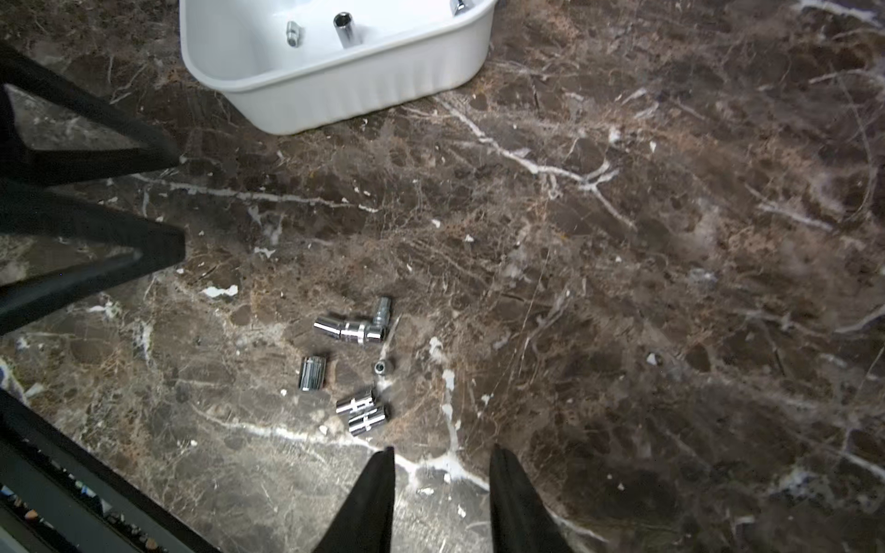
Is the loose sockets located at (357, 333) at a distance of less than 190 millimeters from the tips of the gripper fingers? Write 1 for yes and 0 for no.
1

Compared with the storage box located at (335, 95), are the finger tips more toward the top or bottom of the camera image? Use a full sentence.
The finger tips are closer to the bottom edge than the storage box located at (335, 95).

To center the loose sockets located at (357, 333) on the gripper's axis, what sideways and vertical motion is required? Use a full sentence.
To line the gripper up with the loose sockets located at (357, 333) in its own frame, it should move 58 millimeters left and 39 millimeters down.

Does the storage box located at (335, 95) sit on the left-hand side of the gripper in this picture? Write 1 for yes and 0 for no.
1

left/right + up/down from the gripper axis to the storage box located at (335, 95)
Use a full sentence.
The sideways and vertical offset from the gripper's axis to the storage box located at (335, 95) is 82 millimeters left and 102 millimeters up.

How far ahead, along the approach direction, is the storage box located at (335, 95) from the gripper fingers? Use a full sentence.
Projected onto the approach axis, the distance from the fingertips to the storage box located at (335, 95) comes to 213 millimeters.

